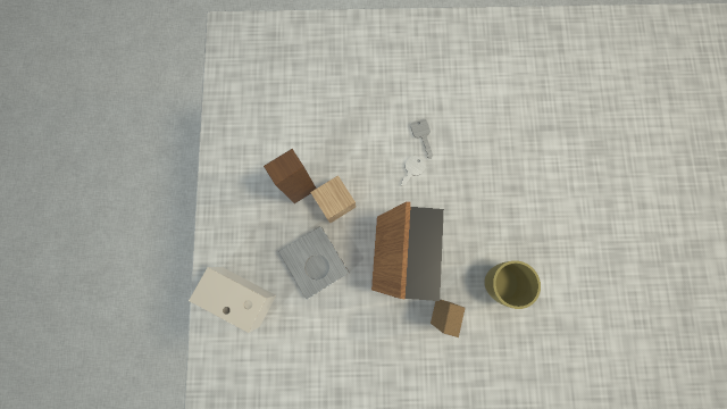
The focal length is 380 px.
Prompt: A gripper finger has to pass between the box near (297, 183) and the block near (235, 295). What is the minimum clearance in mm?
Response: Approx. 107 mm.

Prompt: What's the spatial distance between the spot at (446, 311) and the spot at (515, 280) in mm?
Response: Approx. 121 mm.

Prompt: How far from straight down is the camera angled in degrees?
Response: Approx. 10 degrees.

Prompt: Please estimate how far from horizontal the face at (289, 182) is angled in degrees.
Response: Approx. 89 degrees.

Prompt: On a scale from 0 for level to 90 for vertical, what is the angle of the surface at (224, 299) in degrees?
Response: Approx. 0 degrees.

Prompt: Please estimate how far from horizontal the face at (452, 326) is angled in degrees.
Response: Approx. 1 degree.

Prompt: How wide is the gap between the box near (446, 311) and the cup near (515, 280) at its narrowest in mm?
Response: Approx. 41 mm.

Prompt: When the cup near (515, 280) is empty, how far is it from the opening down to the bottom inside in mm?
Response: Approx. 45 mm.

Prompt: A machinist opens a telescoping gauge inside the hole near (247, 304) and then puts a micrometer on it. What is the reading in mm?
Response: Approx. 10 mm.

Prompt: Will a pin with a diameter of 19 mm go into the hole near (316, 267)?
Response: Yes.

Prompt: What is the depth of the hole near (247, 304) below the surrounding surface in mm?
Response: Approx. 3 mm.

